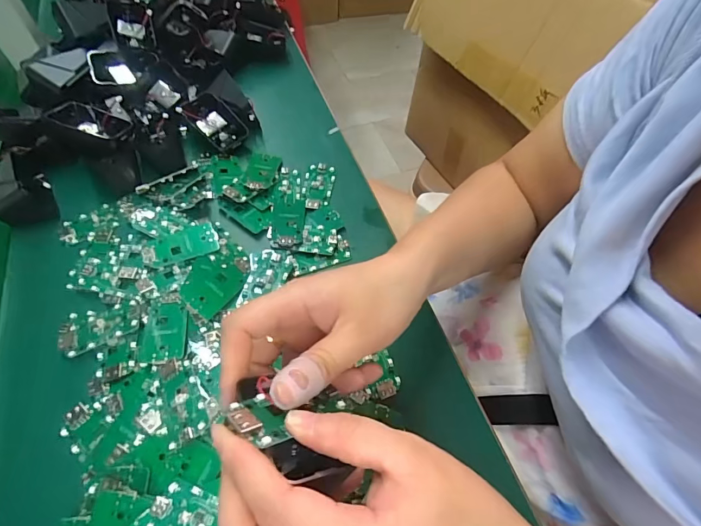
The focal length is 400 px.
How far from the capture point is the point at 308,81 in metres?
0.550

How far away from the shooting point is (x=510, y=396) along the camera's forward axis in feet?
1.067

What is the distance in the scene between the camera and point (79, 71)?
43.4 centimetres

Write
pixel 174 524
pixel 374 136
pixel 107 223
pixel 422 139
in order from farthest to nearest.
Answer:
pixel 374 136 > pixel 422 139 > pixel 107 223 > pixel 174 524

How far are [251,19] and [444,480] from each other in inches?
23.09

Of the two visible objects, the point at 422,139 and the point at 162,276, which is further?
the point at 422,139

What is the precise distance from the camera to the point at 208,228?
37.0cm

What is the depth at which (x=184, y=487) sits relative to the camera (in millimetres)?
237

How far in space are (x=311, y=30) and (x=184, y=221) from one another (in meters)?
2.007

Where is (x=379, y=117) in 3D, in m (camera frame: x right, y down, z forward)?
(0.126, -0.630, 1.712)

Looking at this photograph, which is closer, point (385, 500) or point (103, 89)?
point (385, 500)

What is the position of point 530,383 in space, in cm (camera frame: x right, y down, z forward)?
(14.6, 9.7, 32.0)

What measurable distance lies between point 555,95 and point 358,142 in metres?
1.184

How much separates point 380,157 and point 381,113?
271 millimetres

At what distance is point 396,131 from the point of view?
1.680 m

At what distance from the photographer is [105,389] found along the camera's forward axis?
0.298 m

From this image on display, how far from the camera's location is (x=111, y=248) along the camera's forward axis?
0.371 metres

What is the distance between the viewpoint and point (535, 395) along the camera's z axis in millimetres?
316

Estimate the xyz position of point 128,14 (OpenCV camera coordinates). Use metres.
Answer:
(-0.264, -0.296, 0.473)

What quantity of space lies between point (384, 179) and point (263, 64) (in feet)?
2.998

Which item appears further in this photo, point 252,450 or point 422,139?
point 422,139

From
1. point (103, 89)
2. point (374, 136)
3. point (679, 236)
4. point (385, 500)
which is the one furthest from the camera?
point (374, 136)

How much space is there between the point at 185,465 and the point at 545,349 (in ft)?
0.798
